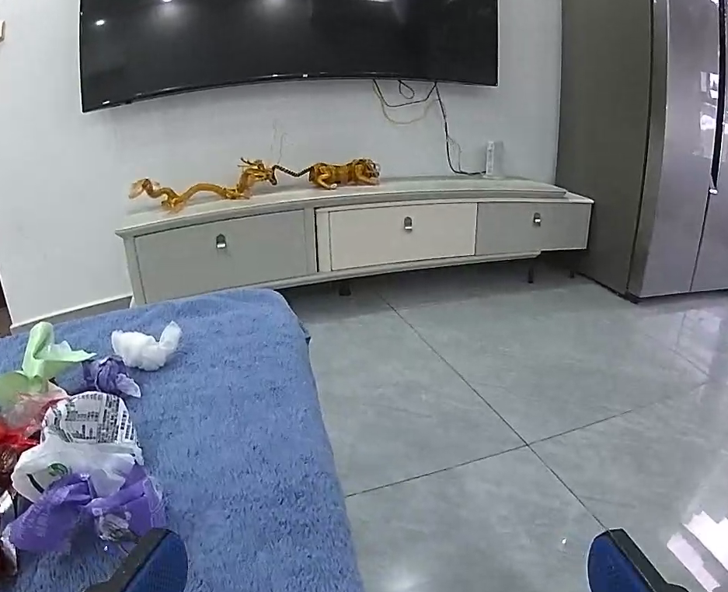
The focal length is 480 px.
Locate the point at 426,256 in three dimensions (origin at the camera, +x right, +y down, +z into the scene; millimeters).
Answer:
(228, -149, 1749)

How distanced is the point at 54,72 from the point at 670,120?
87.73 inches

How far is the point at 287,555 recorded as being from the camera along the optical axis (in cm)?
21.4

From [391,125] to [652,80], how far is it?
3.445 ft

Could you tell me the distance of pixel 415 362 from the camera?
52.65 inches

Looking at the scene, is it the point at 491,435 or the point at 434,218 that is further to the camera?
the point at 434,218

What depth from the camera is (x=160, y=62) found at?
1399mm

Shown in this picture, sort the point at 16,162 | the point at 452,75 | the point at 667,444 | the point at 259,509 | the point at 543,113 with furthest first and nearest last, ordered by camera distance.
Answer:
the point at 543,113 > the point at 452,75 > the point at 16,162 > the point at 667,444 > the point at 259,509

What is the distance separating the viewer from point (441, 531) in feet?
2.500

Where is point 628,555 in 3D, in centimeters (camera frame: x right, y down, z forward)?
(5.6, 5.2, 7.7)

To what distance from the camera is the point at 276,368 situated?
0.388m

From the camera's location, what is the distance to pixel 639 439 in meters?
0.975

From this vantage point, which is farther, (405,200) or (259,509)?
(405,200)

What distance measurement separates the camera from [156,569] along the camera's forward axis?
8.2 cm

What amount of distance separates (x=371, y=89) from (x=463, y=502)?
1521mm

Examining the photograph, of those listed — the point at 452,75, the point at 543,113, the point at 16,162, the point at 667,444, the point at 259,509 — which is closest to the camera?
the point at 259,509

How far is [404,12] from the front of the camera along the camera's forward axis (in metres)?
1.598

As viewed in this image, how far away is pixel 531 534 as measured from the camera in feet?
2.432

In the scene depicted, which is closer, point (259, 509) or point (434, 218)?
point (259, 509)

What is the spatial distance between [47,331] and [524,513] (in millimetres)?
822

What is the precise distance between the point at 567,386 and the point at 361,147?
1166 mm

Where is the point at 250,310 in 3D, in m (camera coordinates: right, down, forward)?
(-0.120, 0.012, 0.498)

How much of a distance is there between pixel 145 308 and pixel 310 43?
4.554 ft
